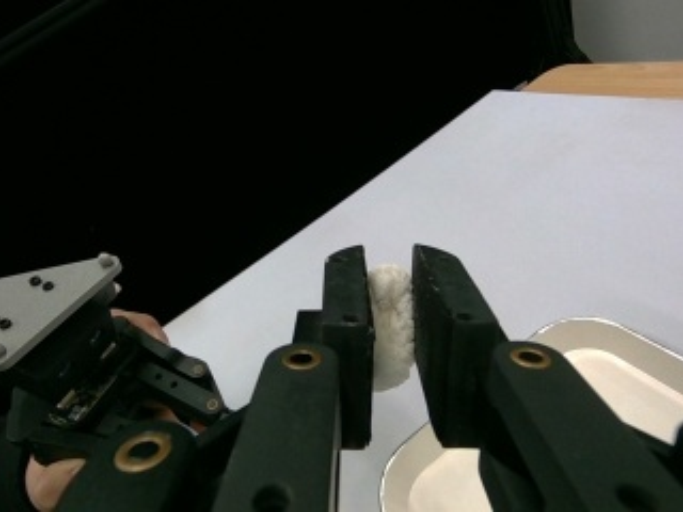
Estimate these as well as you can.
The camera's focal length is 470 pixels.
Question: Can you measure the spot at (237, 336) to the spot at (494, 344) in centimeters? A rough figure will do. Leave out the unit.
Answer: 37

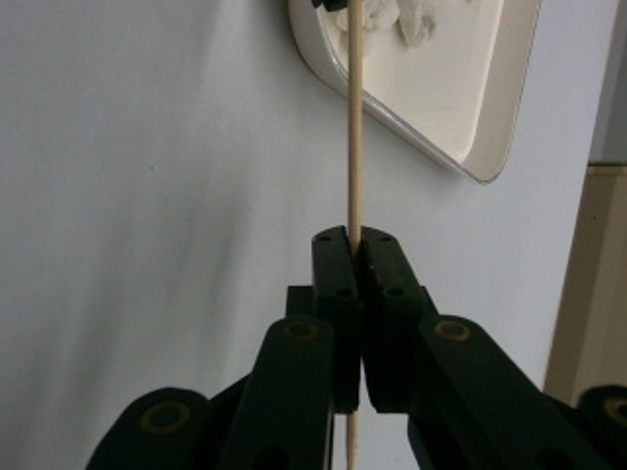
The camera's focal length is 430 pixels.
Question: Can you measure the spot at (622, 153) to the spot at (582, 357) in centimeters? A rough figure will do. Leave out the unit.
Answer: 61

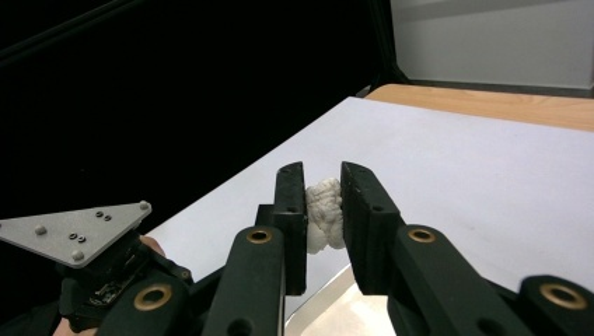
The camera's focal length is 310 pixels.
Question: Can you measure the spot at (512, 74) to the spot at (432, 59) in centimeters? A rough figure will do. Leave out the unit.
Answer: 32

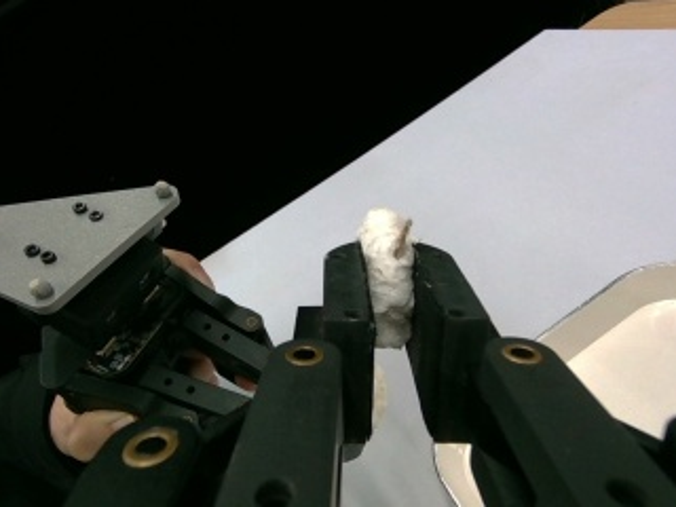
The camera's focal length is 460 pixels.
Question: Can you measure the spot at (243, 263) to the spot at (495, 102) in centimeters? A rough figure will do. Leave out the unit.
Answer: 30

